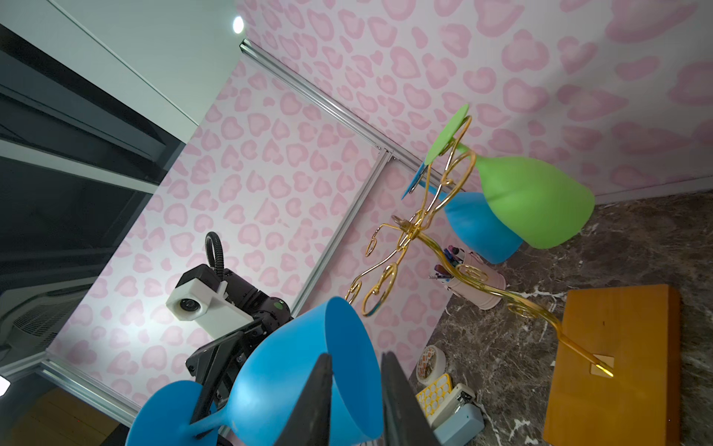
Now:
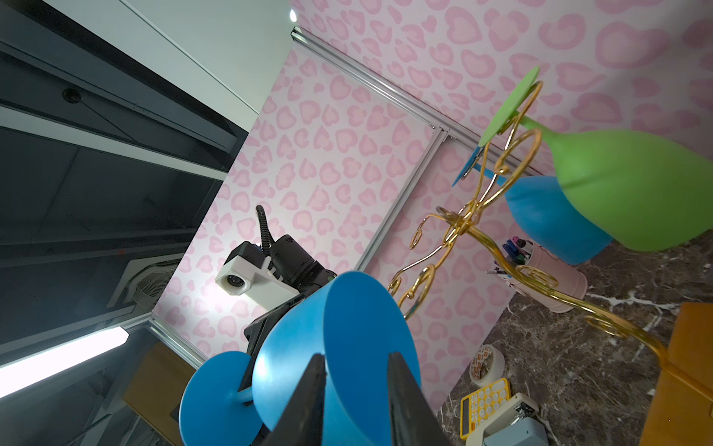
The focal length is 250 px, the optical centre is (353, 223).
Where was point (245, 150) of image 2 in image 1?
[183, 159]
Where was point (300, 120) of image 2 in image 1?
[248, 132]
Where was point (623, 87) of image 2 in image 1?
[522, 126]
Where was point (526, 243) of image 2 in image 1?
[459, 251]
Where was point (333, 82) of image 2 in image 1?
[284, 97]
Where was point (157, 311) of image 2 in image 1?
[54, 349]
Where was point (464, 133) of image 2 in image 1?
[406, 155]
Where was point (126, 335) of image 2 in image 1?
[8, 383]
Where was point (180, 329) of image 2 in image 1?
[88, 368]
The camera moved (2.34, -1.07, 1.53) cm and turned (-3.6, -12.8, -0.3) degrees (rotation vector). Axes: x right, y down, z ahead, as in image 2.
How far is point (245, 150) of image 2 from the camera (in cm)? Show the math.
Match in image 1: (183, 159)
Lens distortion: small
With the camera's turn undone = (183, 159) rotated by (3.6, 12.8, 0.3) degrees = (253, 150)
Parallax in x = 253 − 245 = 8 px, too small to triangulate
Depth ≈ 85.6 cm
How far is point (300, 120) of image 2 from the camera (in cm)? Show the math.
Match in image 1: (248, 132)
Lens distortion: small
With the camera's turn undone = (248, 132) rotated by (3.6, 12.8, 0.3) degrees = (308, 120)
Parallax in x = 308 − 300 = 8 px, too small to triangulate
Depth ≈ 82.5 cm
